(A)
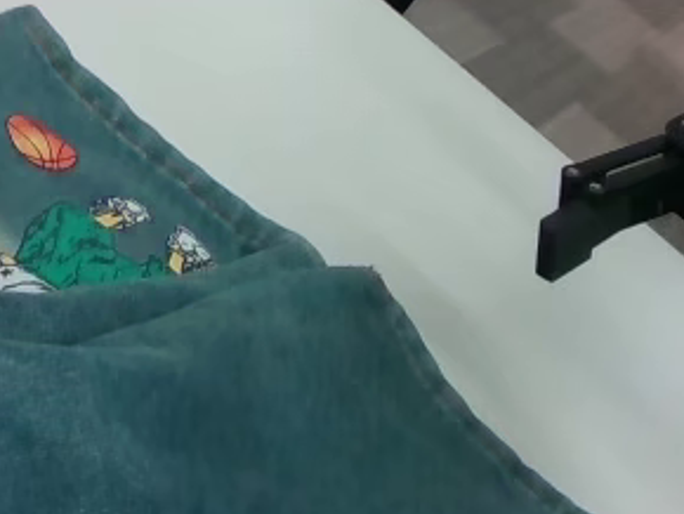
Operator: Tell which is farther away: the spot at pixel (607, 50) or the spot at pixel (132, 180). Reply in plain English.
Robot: Of the two, the spot at pixel (607, 50) and the spot at pixel (132, 180), the farther is the spot at pixel (607, 50).
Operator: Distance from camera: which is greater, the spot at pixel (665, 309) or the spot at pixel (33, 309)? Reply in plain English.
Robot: Ranking the spot at pixel (665, 309) and the spot at pixel (33, 309) by depth, the farther comes out as the spot at pixel (665, 309).
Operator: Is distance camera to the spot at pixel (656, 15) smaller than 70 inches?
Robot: no
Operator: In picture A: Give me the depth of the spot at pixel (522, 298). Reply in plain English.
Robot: The spot at pixel (522, 298) appears at a camera distance of 25.8 inches.
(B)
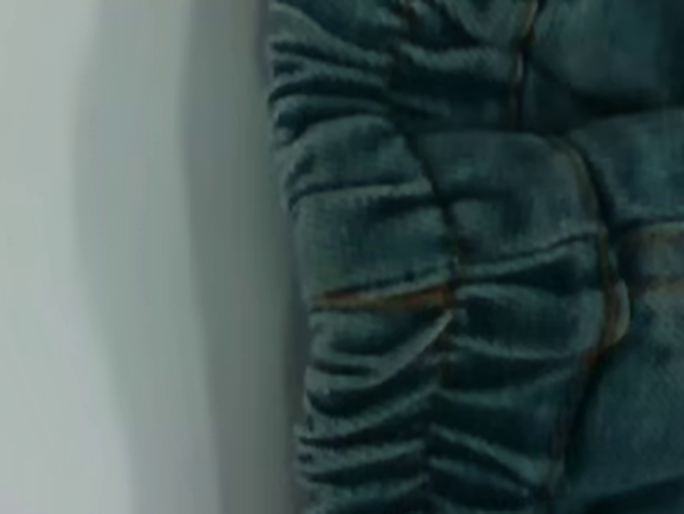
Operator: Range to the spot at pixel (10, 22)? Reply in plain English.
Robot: The depth at the spot at pixel (10, 22) is 6.9 inches.
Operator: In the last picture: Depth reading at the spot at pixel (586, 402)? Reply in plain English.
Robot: Along the camera's viewing axis, the spot at pixel (586, 402) is 7.9 inches out.
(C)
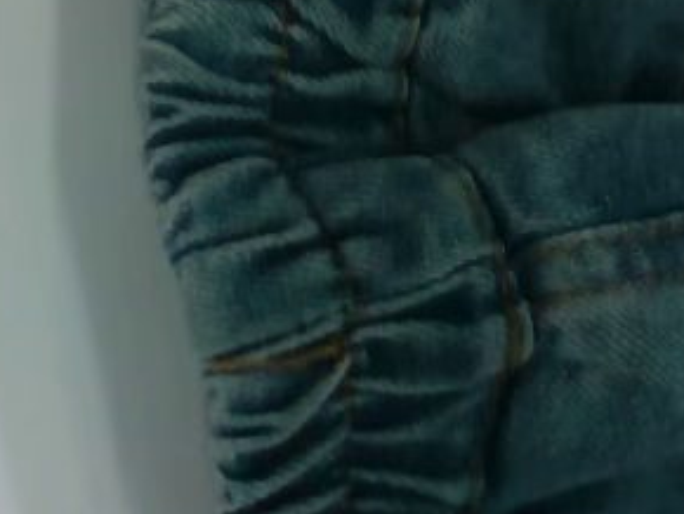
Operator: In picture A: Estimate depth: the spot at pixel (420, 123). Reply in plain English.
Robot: The spot at pixel (420, 123) appears at a camera distance of 29.1 inches.
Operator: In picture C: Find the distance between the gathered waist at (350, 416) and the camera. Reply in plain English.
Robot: From where the picture was taken, the gathered waist at (350, 416) is about 7.3 inches away.
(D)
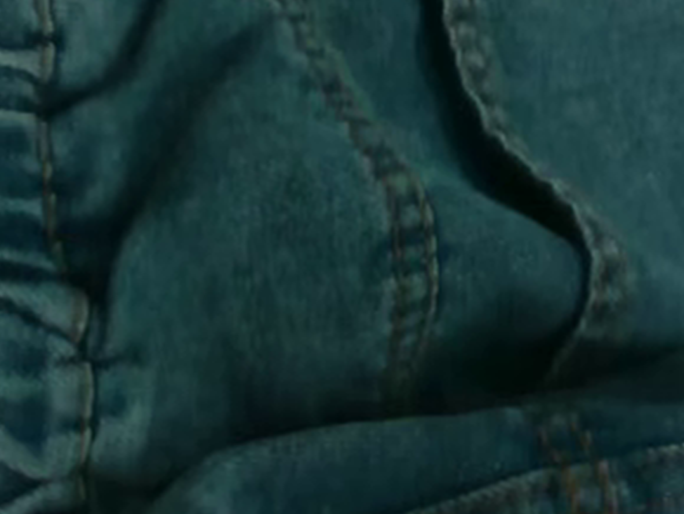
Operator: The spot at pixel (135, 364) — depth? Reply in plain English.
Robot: From the lens, the spot at pixel (135, 364) is about 8.2 inches away.
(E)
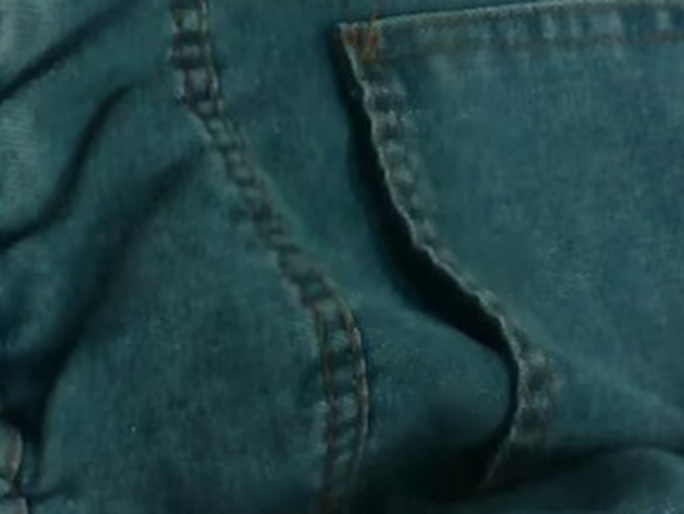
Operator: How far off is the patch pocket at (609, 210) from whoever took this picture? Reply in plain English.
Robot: The patch pocket at (609, 210) lies at roughly 12.3 inches from the camera.
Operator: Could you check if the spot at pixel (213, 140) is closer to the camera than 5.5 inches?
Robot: no
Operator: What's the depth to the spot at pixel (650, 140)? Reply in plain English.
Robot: The spot at pixel (650, 140) appears at a camera distance of 12.7 inches.
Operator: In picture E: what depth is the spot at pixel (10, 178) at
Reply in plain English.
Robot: The range from the camera to the spot at pixel (10, 178) is 8.8 inches.
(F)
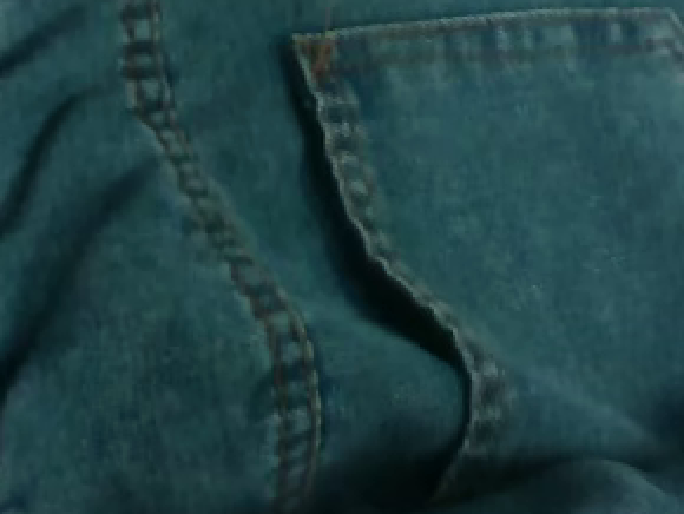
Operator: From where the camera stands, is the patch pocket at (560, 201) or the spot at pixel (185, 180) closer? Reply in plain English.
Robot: Weighing the patch pocket at (560, 201) against the spot at pixel (185, 180) for camera distance, the nearer is the spot at pixel (185, 180).
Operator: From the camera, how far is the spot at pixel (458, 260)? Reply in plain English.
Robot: The camera sees the spot at pixel (458, 260) at a depth of 11.6 inches.
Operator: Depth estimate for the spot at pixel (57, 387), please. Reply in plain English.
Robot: The distance between the lens and the spot at pixel (57, 387) is 8.7 inches.
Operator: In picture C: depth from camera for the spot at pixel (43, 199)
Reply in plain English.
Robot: The z-distance from the camera to the spot at pixel (43, 199) is 7.0 inches.
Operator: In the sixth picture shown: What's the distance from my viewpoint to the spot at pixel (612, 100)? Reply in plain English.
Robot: From where the picture was taken, the spot at pixel (612, 100) is about 12.9 inches away.
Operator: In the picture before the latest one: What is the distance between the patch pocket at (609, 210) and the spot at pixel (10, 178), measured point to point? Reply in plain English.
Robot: The spot at pixel (10, 178) lies at a distance from the patch pocket at (609, 210) of about 5.5 inches.
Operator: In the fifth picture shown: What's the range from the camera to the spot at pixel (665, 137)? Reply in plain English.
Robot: The z-distance from the camera to the spot at pixel (665, 137) is 12.8 inches.
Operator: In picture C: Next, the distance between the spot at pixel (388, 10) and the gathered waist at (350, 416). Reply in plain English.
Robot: A straight line from the spot at pixel (388, 10) to the gathered waist at (350, 416) would be 2.1 inches long.
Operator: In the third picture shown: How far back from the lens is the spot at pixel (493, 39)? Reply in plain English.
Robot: Along the camera's viewing axis, the spot at pixel (493, 39) is 8.0 inches out.
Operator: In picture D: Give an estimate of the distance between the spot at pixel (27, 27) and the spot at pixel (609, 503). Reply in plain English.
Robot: The vector from the spot at pixel (27, 27) to the spot at pixel (609, 503) has a length of 4.6 inches.
